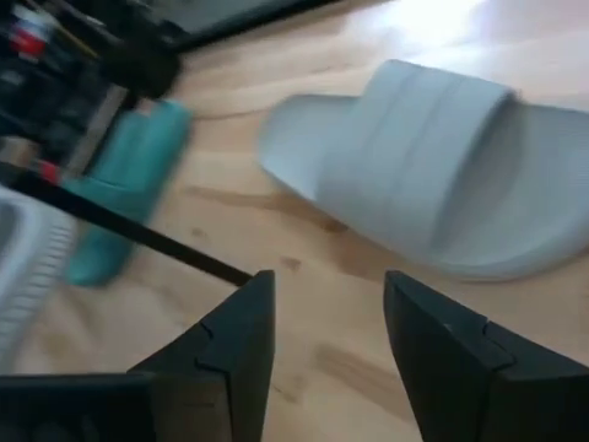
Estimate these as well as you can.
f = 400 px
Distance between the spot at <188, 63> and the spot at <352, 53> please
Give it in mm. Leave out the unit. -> 371
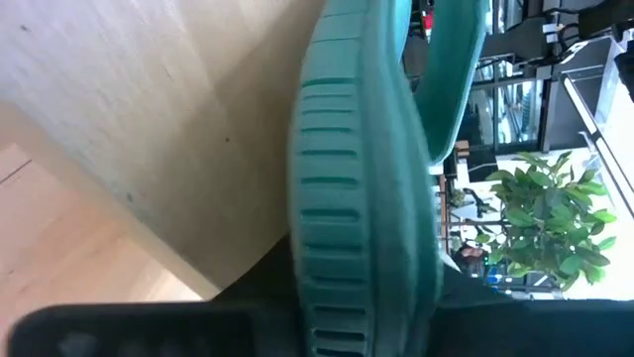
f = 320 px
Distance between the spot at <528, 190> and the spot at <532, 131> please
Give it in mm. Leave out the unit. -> 4966
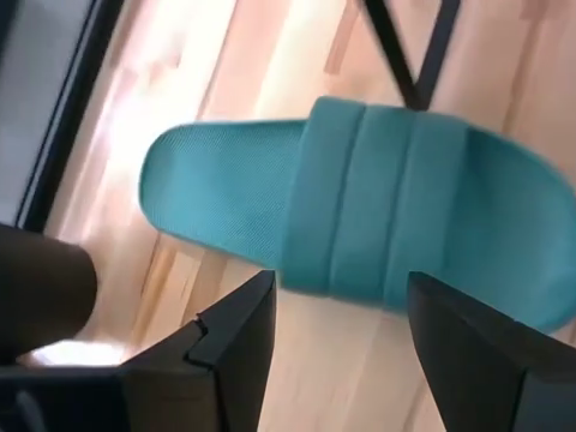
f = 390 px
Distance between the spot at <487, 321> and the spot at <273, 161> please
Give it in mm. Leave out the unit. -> 190
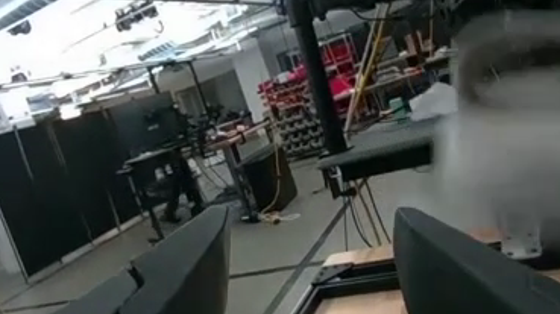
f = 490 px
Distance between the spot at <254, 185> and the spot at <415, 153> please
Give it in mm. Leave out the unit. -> 4274
